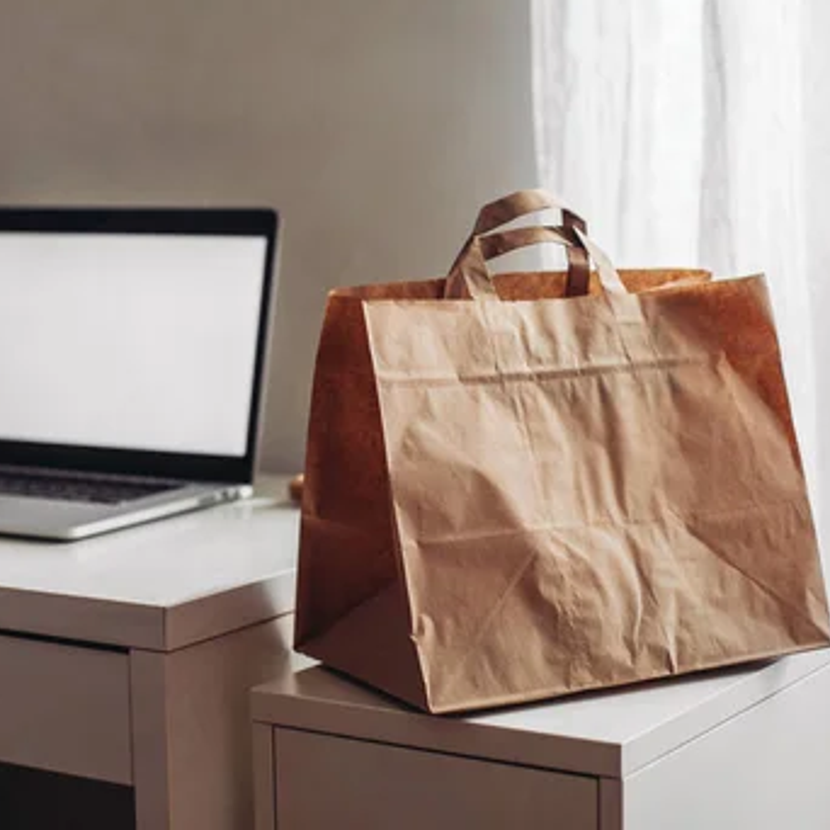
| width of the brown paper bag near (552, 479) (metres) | 0.35 |
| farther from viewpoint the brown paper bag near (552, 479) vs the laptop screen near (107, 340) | laptop screen |
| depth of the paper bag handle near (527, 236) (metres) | 1.92 |
